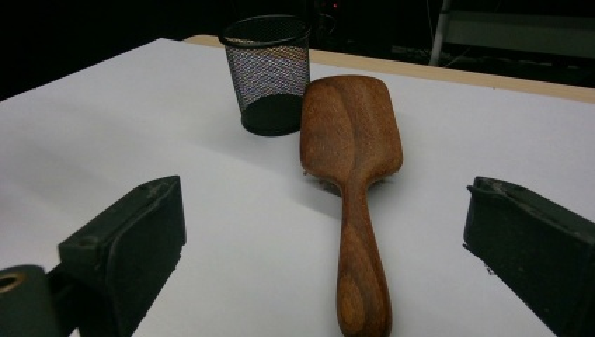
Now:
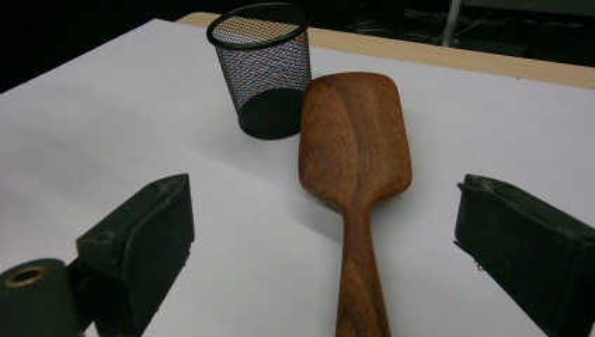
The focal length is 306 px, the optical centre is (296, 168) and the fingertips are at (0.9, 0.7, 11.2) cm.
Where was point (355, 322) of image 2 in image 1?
[355, 275]
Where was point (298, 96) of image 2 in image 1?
[297, 100]
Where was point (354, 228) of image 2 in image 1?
[351, 198]
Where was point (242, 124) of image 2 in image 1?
[244, 122]
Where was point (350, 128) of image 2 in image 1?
[346, 118]
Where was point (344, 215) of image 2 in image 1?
[343, 189]
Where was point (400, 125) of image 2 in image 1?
[391, 117]
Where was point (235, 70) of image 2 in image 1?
[242, 70]
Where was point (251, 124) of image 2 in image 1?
[254, 121]
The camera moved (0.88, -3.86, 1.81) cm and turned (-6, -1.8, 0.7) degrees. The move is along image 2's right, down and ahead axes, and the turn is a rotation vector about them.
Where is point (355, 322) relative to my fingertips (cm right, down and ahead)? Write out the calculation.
Match in image 1: (355, 275)
Lens distortion: small
Without the rotation = (355, 275) rotated by (6, 1.8, -0.7) degrees = (364, 240)
Parallax in y = 240 - 322 = -82 px
Pixels from centre = 240 - 168 = 72 px
Depth = (focal length * move down - pixels from centre * move ahead) / parallax = (306 * (-3.86) - 72 * 1.81) / (-82) = (-1181.16 - 130.32) / (-82) = -1311.48 / (-82) = 16.0 cm
Right of the camera = (x - centre x) * depth / focal length = (355 - 296) * 16.0 / 306 = 3.1 cm
Down from the camera = (y - centre y) * depth / focal length = (322 - 168) * 16.0 / 306 = 8.1 cm
From the fingertips = (right, down, depth) - fingertips = (3.1, 8.1, 16.0) - (0.9, 0.7, 11.2) = (2.2, 7.4, 4.8) cm
Between the fingers? no
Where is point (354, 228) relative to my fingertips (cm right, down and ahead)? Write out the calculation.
Match in image 1: (351, 198)
Lens distortion: small
Without the rotation = (351, 198) rotated by (6, 1.8, -0.7) degrees = (361, 165)
Parallax in y = 165 - 228 = -63 px
Pixels from centre = 165 - 168 = -3 px
Depth = (focal length * move down - pixels from centre * move ahead) / parallax = (306 * (-3.86) - (-3) * 1.81) / (-63) = (-1181.16 - (-5.43)) / (-63) = -1175.73 / (-63) = 18.7 cm
Right of the camera = (x - centre x) * depth / focal length = (354 - 296) * 18.7 / 306 = 3.5 cm
Down from the camera = (y - centre y) * depth / focal length = (228 - 168) * 18.7 / 306 = 3.7 cm
From the fingertips = (right, down, depth) - fingertips = (3.5, 3.7, 18.7) - (0.9, 0.7, 11.2) = (2.6, 3.0, 7.5) cm
Between the fingers? no
